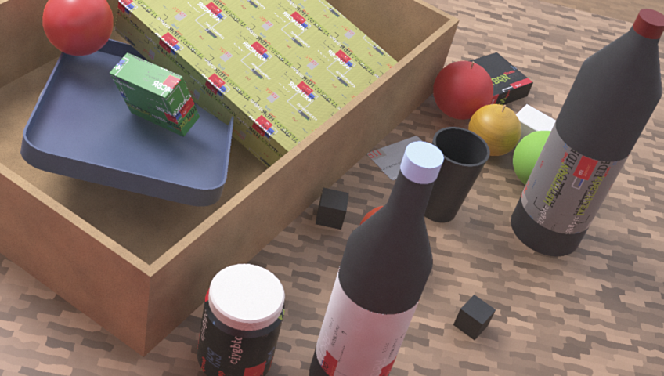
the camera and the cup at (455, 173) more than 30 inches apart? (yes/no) Yes.
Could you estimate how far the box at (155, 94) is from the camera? Maybe 38.0 inches.
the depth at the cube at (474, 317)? Approximately 37.8 inches.
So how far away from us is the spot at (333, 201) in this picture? The camera is 41.0 inches from the spot at (333, 201).
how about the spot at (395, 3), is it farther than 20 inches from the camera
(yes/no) Yes.
